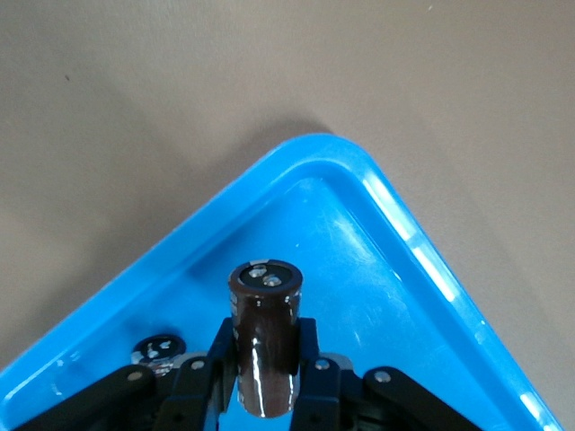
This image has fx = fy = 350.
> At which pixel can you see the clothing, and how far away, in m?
Clothing not found.
> Where in the image can you see a capacitor?
(263, 350)
> Taking 0.3 m as the threshold, is the point at (283, 29) beyond it from the camera?
No.
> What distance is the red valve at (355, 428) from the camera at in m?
No red valve in view.
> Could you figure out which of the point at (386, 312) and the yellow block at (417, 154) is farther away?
Not in frame.
